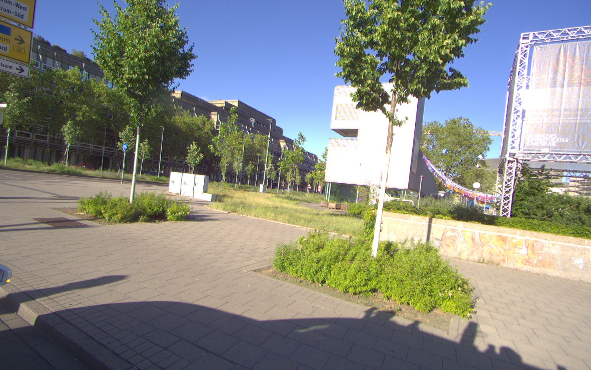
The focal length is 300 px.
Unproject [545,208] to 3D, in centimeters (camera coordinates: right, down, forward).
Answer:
(1078, 62, 1316)

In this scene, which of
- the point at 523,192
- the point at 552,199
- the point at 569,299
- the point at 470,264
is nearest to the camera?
the point at 569,299

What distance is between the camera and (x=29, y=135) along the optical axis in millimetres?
54175

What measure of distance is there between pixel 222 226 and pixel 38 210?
482 centimetres

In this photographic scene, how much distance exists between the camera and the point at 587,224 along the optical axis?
11.6 meters

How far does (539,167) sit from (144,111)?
19.3 metres

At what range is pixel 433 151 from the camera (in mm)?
74405

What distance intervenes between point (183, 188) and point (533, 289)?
18.4m

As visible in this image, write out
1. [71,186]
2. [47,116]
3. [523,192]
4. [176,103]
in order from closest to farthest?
1. [176,103]
2. [523,192]
3. [71,186]
4. [47,116]

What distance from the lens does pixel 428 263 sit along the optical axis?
458cm

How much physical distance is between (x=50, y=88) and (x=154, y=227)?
57.5m

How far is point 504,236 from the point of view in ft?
24.6

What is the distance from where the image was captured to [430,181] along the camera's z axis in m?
47.2

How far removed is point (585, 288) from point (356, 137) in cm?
3408

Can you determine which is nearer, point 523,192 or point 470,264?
point 470,264

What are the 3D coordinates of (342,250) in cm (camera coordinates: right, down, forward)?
(98, 117, 650)

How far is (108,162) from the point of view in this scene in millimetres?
67771

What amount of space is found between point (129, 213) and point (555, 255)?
401 inches

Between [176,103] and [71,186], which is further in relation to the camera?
[71,186]

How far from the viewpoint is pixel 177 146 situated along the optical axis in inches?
2682

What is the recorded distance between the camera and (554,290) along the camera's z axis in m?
5.76

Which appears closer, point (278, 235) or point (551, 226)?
point (278, 235)

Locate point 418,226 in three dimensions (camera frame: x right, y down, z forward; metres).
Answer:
(3.38, 0.89, 8.46)
